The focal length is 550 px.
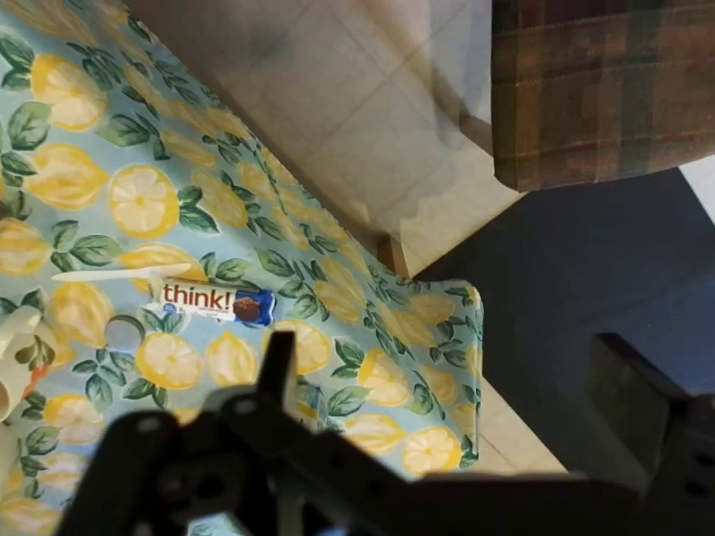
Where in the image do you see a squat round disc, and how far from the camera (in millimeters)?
(124, 333), 623 millimeters

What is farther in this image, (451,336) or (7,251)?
(7,251)

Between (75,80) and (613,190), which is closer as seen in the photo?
(75,80)

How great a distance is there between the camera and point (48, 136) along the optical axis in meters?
0.530

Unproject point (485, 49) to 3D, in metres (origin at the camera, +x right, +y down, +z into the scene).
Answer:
(0.279, -0.480, 1.208)

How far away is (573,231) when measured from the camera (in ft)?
4.549

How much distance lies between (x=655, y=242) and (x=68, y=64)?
1.358 meters

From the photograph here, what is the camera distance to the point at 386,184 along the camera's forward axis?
1340mm

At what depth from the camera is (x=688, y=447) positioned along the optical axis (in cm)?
9.9

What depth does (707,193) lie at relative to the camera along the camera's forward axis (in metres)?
1.346

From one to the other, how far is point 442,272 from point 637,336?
0.573 meters

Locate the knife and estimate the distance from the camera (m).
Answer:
(120, 273), 0.594 m

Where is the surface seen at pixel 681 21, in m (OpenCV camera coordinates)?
(0.450, -0.343, 0.776)

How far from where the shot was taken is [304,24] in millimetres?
1174

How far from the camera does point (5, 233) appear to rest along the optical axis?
22.53 inches

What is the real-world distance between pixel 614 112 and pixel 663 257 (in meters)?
0.738

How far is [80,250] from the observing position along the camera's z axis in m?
0.582

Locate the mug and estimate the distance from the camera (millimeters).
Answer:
(16, 368), 539 millimeters

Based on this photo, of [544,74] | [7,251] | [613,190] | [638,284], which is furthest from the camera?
[638,284]

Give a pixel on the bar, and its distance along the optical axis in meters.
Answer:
(217, 301), 0.587 meters

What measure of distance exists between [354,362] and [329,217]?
11.45 inches
